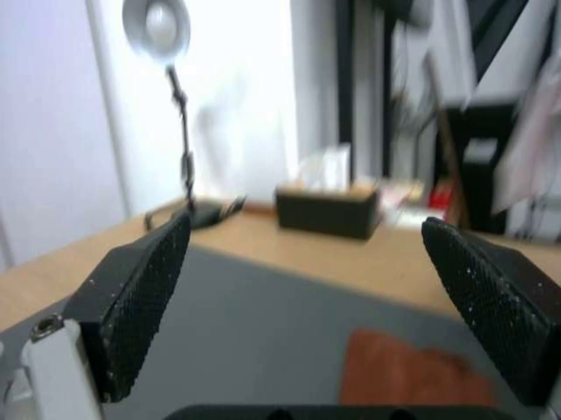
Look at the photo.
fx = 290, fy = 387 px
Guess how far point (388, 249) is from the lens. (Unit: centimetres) about 59.2 cm
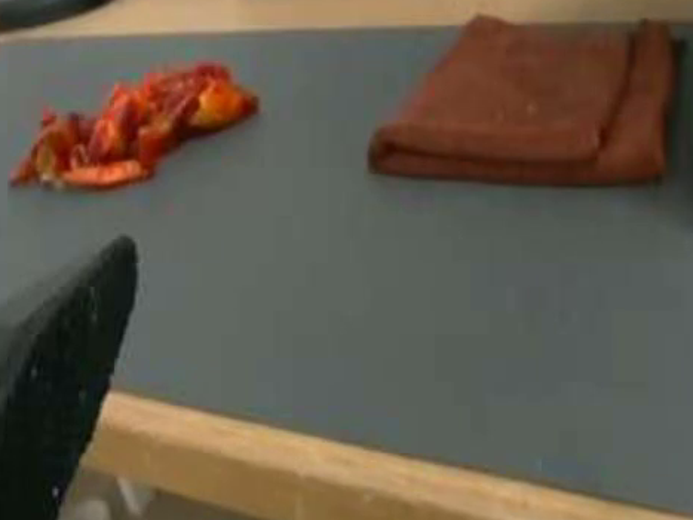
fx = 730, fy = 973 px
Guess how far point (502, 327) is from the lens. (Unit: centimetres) about 29.1 cm
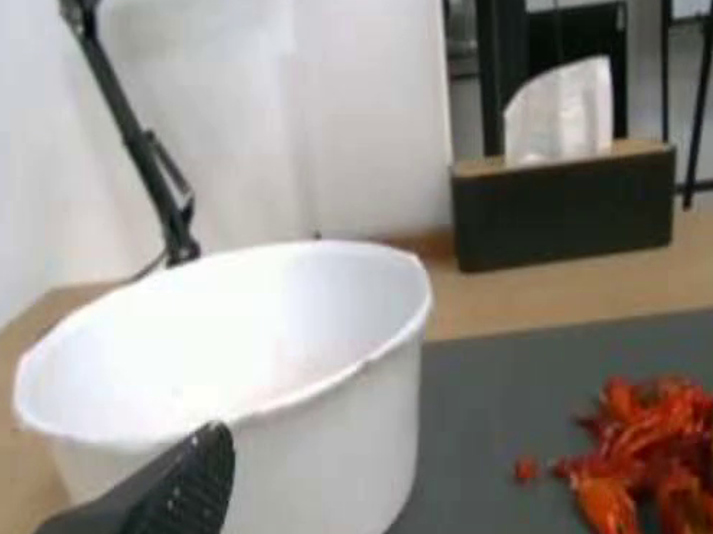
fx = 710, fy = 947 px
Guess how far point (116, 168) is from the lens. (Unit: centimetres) about 86.4 cm
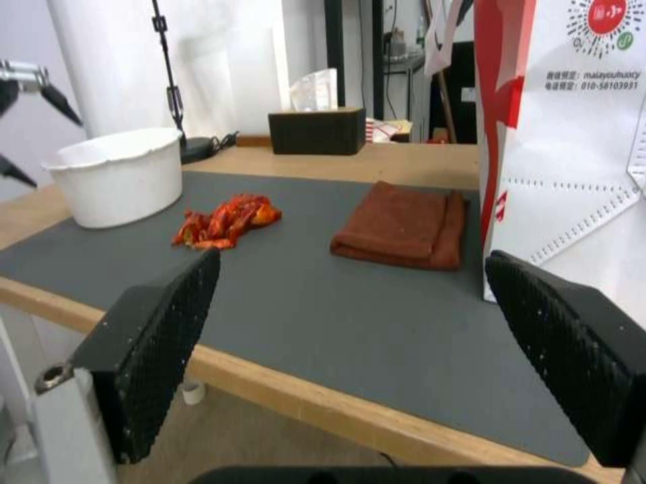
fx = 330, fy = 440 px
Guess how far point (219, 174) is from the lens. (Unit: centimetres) about 76.3 cm
